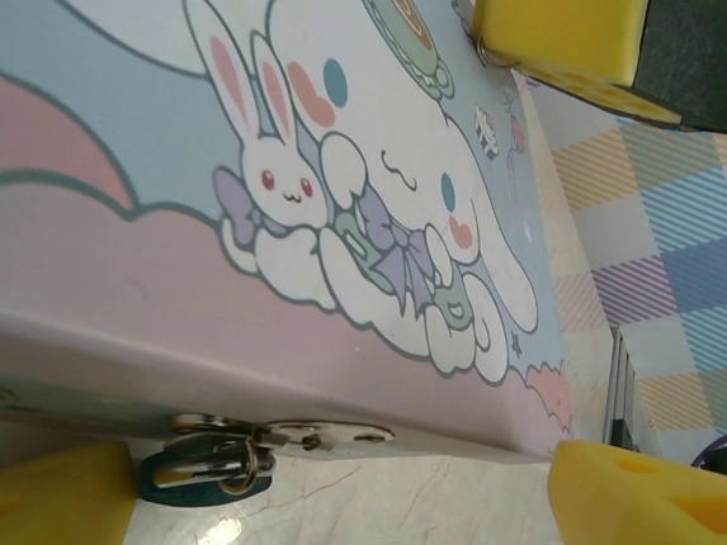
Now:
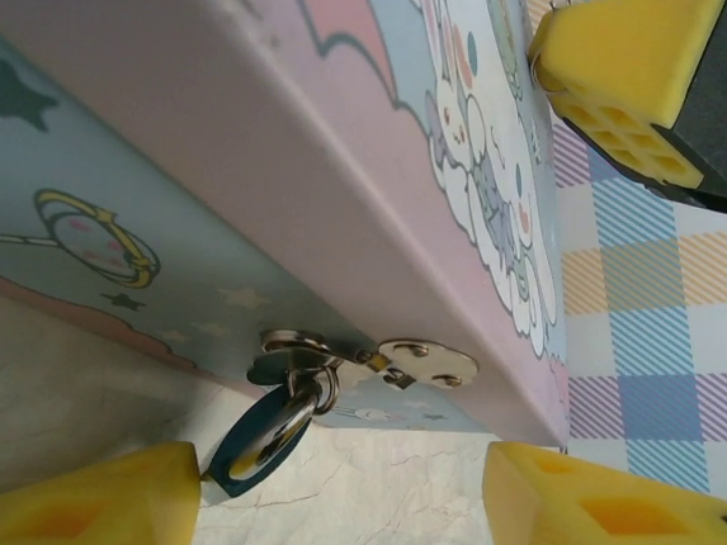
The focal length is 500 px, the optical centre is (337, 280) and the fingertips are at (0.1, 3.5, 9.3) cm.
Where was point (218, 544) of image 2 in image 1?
[276, 538]
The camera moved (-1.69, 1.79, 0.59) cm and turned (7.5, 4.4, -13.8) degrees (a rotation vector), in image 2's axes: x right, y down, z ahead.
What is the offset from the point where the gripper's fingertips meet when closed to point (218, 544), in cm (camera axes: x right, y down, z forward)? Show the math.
Match in image 1: (276, 538)
Lens distortion: small
Without the rotation = (276, 538) rotated by (-7.5, -4.4, 13.8) degrees = (156, 603)
Shift in x = 156 - 218 = -62 px
Pixels from centre = 156 - 337 = -181 px
Depth = (focal length * move right - pixels from centre * move ahead) / shift = (500 * (-1.69) - (-181) * 0.59) / (-62) = (-845 - (-106.79)) / (-62) = -738.21 / (-62) = 11.9 cm
Right of the camera = (x - centre x) * depth / focal length = (218 - 337) * 11.9 / 500 = -2.8 cm
Down from the camera = (y - centre y) * depth / focal length = (544 - 280) * 11.9 / 500 = 6.3 cm
Offset = (right, down, depth) - fingertips = (-2.8, 6.3, 11.9) - (0.1, 3.5, 9.3) = (-2.9, 2.8, 2.6) cm
Between the fingers? no
